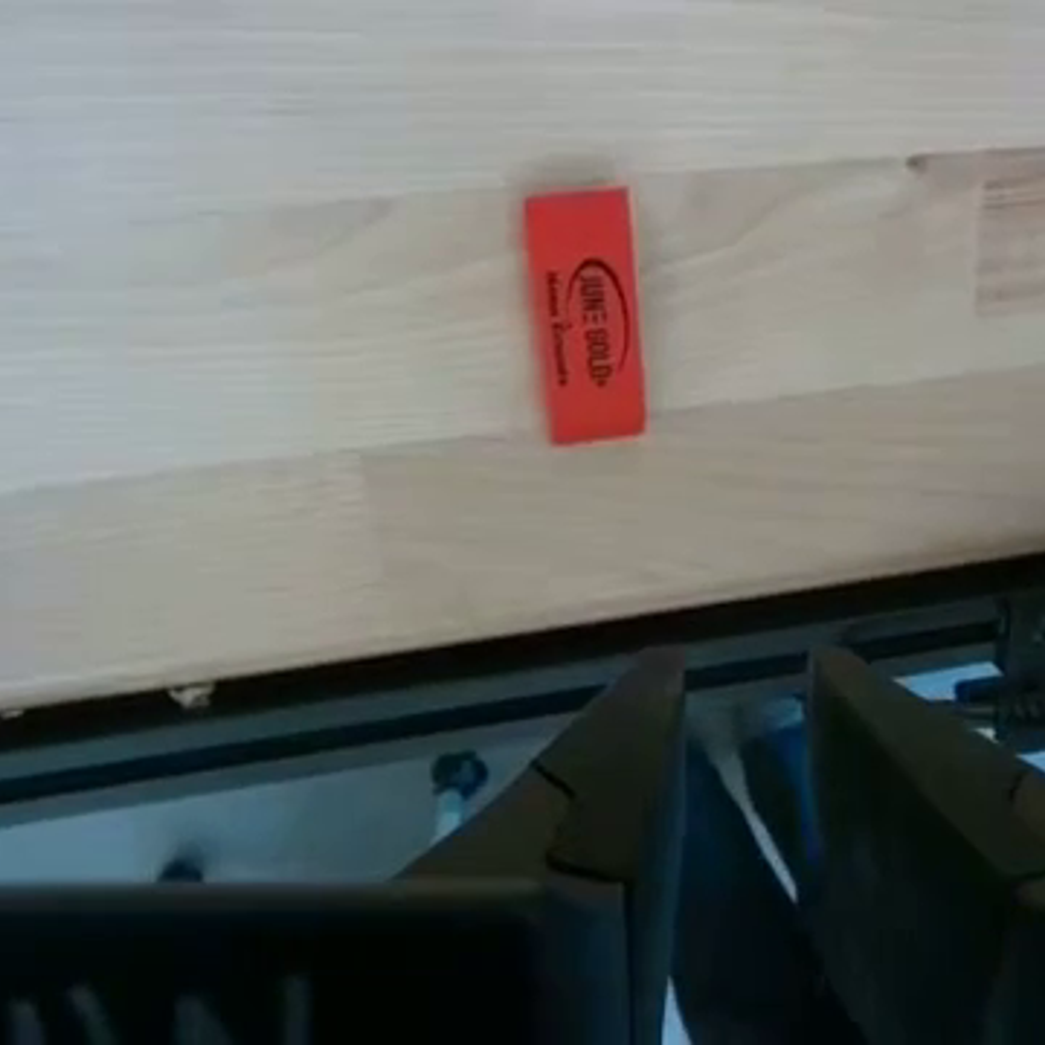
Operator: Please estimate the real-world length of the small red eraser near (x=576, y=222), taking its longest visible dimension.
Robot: 49 mm
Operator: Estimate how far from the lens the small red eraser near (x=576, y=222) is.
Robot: 177 mm
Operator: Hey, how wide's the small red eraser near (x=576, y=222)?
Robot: 20 mm
